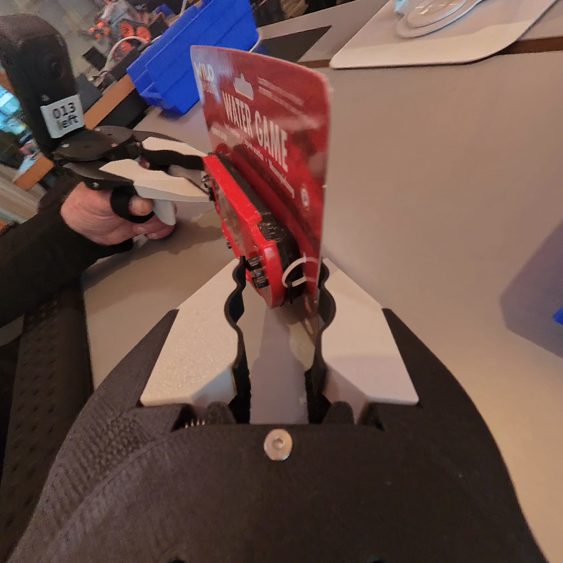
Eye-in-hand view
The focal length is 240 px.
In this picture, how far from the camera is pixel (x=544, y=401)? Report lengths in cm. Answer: Around 10.9 cm.
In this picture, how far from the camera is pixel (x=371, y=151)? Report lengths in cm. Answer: Around 23.3 cm.
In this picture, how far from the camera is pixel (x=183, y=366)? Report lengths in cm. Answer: Around 7.0 cm.
